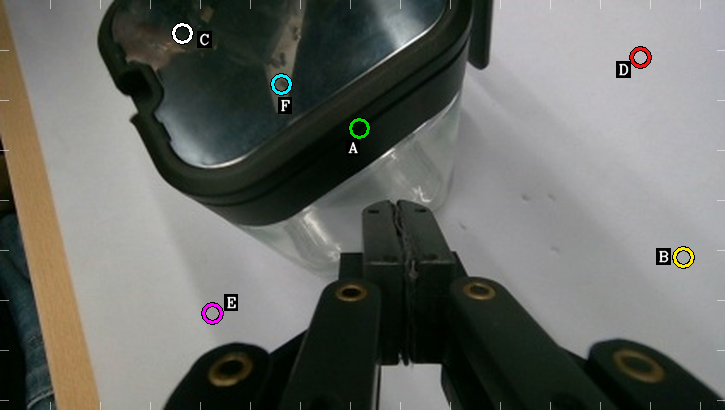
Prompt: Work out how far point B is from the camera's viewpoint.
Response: Close to 13.2 cm.

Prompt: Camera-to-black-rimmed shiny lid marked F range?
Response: Approximately 7.5 cm.

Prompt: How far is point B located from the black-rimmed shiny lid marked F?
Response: I get 15.0 cm.

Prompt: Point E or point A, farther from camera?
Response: Farther: point E

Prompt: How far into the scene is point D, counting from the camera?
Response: It's about 16.0 cm away.

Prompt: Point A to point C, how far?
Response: The distance is about 4.8 cm.

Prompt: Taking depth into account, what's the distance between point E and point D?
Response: Straight line: 21.2 cm.

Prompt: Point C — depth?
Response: Estimated at 8.3 cm.

